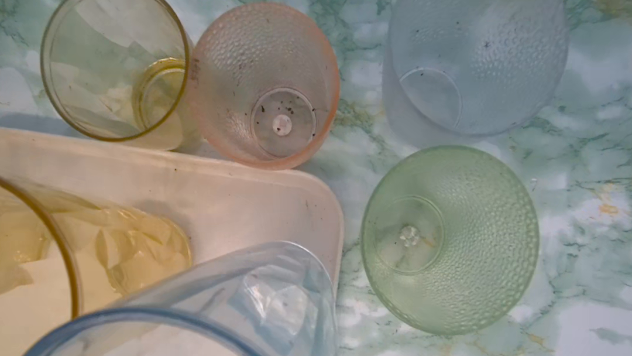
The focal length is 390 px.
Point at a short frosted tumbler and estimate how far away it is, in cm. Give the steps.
Pixel: (476, 49)
Endpoints: (389, 34), (567, 46)
Size in pixels = √((567 − 389)² + (46 − 34)²) = 178 px
Actual size ≈ 7.6 cm
Depth = focal length × actual size ÷ size in pixels = 390 × 7.6 ÷ 178 = 16.7 cm
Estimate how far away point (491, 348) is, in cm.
26.8
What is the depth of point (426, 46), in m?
0.168
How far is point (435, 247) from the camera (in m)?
0.170
